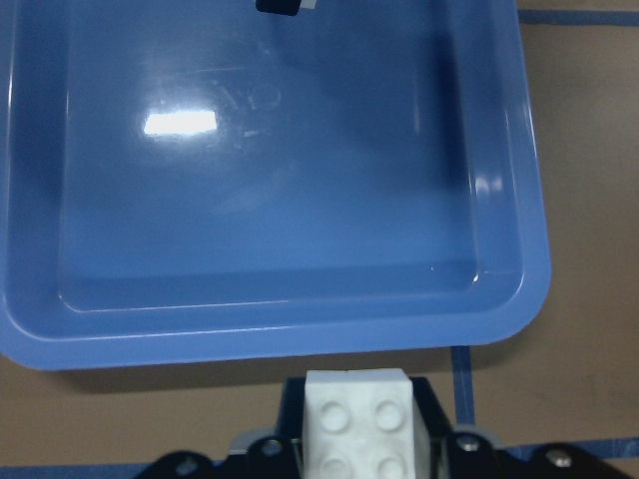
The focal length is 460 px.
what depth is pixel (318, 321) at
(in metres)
0.214
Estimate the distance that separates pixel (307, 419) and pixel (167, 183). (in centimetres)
16.3
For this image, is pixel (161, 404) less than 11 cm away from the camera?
no
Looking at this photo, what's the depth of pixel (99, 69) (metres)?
0.256
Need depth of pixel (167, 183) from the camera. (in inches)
9.8
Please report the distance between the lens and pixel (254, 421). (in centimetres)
23.2
